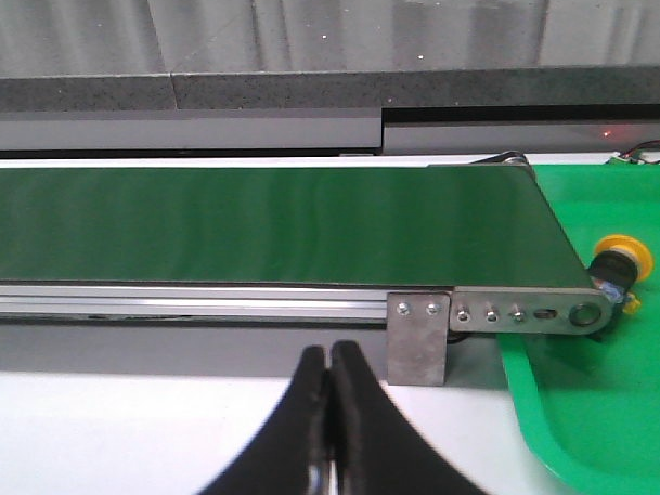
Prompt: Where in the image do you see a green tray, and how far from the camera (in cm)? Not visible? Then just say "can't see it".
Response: (611,426), 29.1 cm

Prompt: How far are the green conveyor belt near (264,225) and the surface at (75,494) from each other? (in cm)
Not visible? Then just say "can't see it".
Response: 18.0

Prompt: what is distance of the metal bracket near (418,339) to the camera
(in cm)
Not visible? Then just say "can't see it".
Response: 30.3

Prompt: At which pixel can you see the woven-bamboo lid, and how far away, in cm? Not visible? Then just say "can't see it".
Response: can't see it

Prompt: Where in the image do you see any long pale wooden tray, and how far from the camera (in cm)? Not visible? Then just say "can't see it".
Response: can't see it

